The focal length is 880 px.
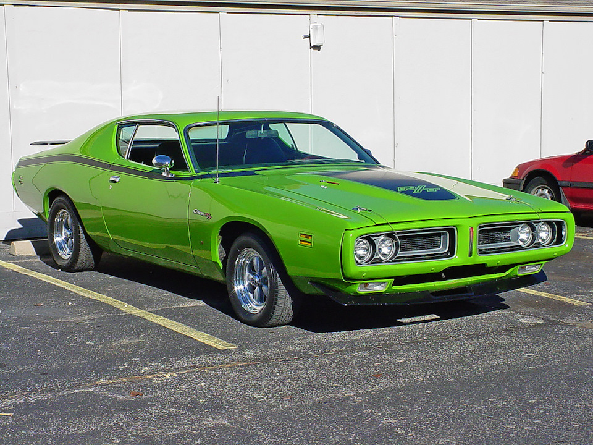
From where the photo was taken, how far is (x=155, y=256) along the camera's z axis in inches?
267

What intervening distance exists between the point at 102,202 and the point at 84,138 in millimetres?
887

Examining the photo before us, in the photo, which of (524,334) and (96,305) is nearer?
(524,334)

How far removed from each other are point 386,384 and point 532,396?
743 mm

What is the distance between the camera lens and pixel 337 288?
5355 millimetres

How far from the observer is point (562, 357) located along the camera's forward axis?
5.11 metres

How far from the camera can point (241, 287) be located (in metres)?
6.05

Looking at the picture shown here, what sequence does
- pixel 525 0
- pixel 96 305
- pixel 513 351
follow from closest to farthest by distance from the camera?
pixel 513 351 < pixel 96 305 < pixel 525 0

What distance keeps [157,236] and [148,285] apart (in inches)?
40.0

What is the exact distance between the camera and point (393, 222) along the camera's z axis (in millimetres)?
5258

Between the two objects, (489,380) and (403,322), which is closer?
(489,380)

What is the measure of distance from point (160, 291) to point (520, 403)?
372cm

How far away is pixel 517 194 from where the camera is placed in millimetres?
6254

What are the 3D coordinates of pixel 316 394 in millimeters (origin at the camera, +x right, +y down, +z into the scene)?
(103, 875, 4504)

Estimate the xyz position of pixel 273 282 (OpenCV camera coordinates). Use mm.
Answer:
(-145, 383, 5672)

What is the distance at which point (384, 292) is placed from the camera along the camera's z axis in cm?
538

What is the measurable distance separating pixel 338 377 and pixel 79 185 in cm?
377

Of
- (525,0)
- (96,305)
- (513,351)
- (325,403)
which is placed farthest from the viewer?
(525,0)

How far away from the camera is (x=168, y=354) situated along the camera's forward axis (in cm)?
529

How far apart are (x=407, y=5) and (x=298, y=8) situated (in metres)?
1.81

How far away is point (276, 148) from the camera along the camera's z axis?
6.88 metres

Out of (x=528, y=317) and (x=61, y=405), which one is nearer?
(x=61, y=405)

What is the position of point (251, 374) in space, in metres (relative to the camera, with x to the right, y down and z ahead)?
(-0.25, 0.84, 4.84)
